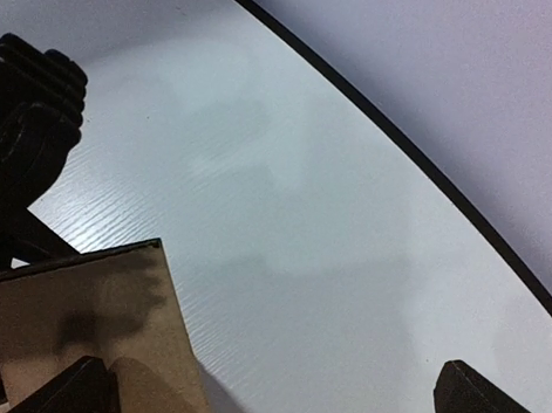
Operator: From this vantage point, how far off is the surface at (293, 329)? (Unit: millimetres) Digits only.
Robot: 288
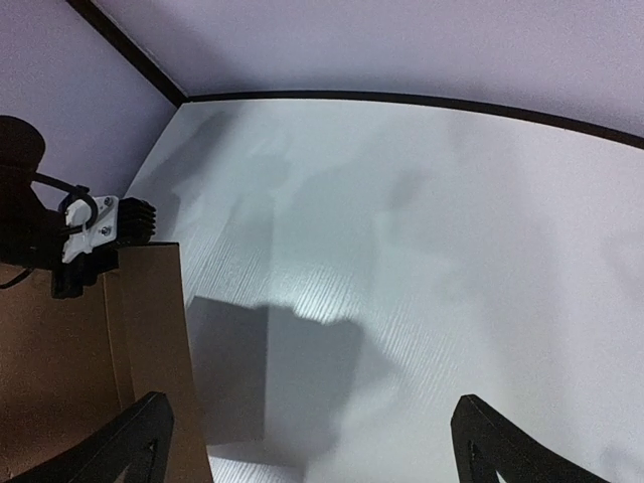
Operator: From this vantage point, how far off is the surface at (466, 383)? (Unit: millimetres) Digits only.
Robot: 294
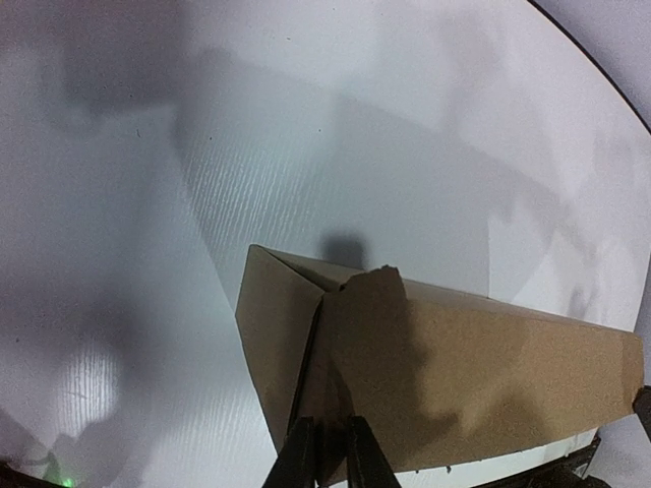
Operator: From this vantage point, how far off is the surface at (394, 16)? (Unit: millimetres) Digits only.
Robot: 281
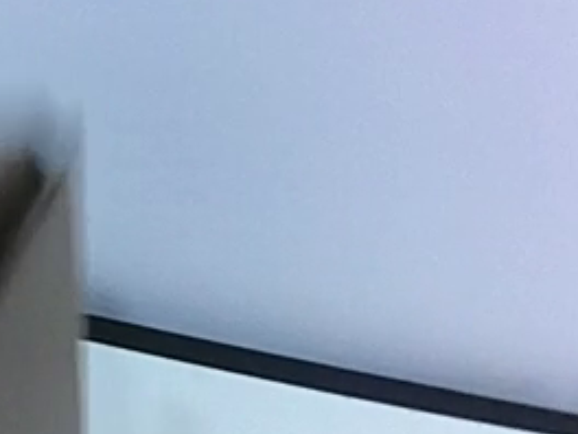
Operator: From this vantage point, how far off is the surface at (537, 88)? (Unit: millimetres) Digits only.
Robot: 374
